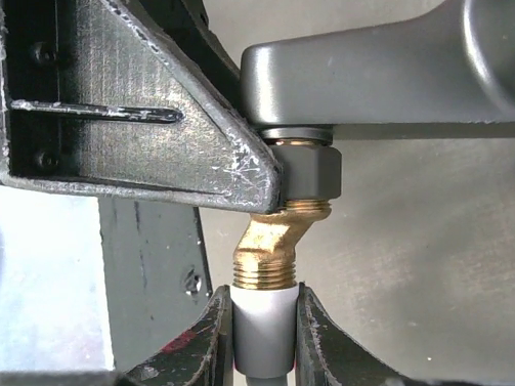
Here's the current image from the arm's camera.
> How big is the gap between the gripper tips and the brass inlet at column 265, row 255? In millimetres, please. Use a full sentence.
The gap between the jaw tips and the brass inlet at column 265, row 255 is about 33 mm.
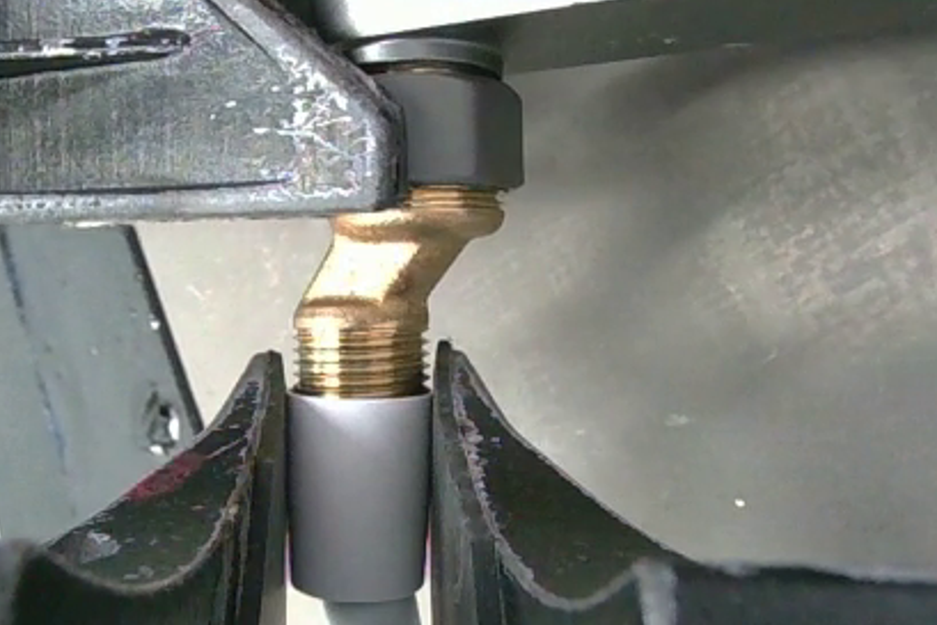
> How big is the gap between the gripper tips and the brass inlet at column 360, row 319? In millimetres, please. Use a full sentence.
The gap between the jaw tips and the brass inlet at column 360, row 319 is about 31 mm.
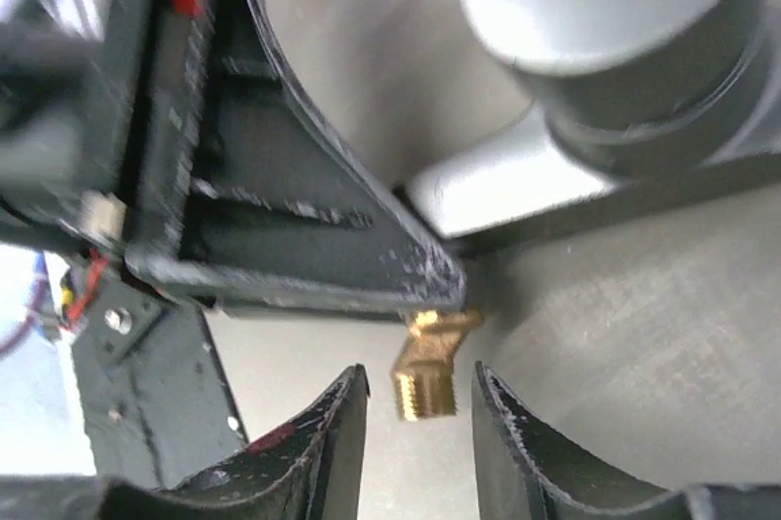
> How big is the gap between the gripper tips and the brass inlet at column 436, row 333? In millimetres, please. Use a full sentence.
The gap between the jaw tips and the brass inlet at column 436, row 333 is about 21 mm.
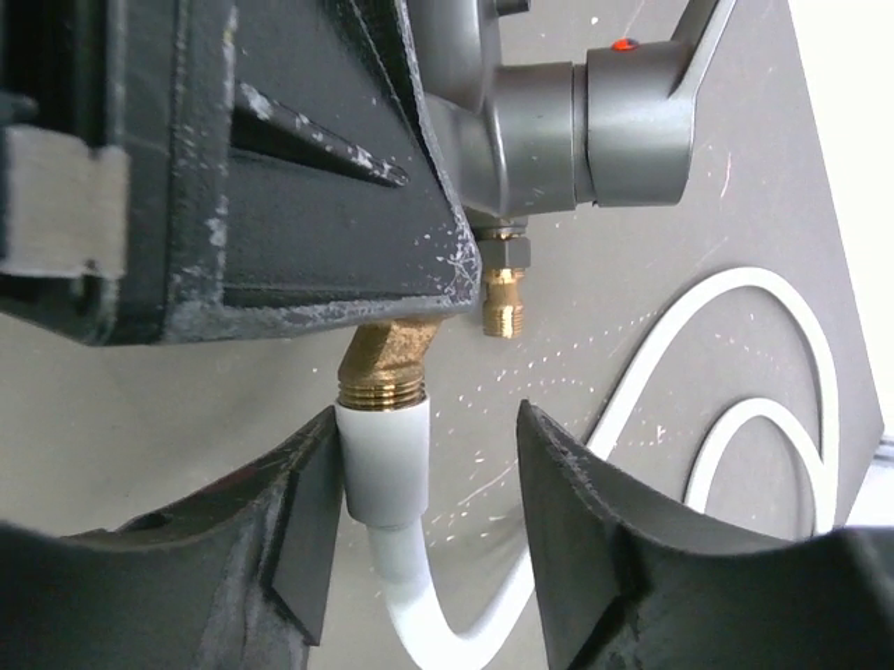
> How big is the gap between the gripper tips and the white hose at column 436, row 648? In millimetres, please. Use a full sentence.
The gap between the jaw tips and the white hose at column 436, row 648 is about 67 mm.
